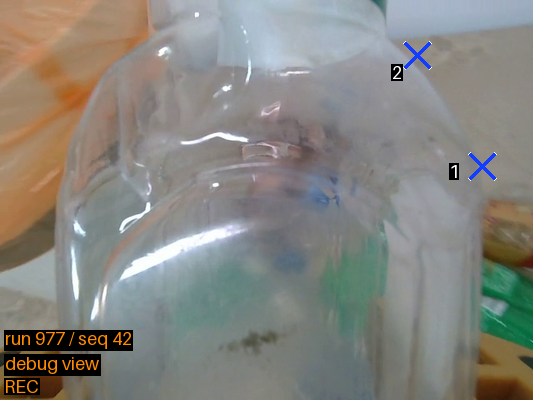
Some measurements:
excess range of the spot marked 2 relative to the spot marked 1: 5.4 inches.
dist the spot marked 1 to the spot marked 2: 9.2 inches.
